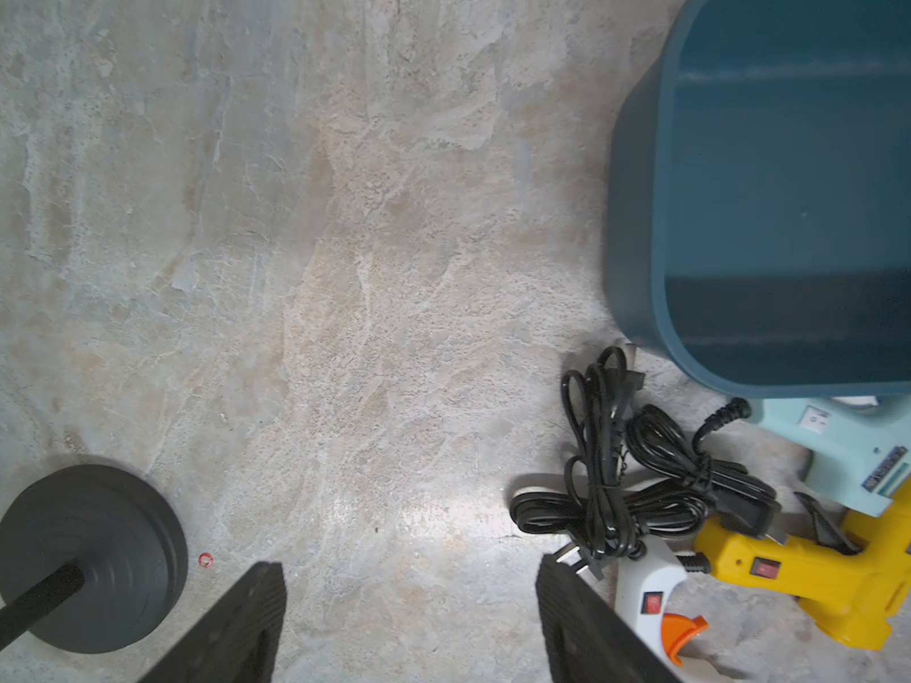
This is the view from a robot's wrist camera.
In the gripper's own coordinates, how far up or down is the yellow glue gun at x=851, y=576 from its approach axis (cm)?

11.3 cm down

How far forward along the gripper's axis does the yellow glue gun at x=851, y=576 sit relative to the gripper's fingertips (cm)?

approximately 8.0 cm

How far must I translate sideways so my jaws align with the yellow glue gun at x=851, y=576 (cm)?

25.1 cm right

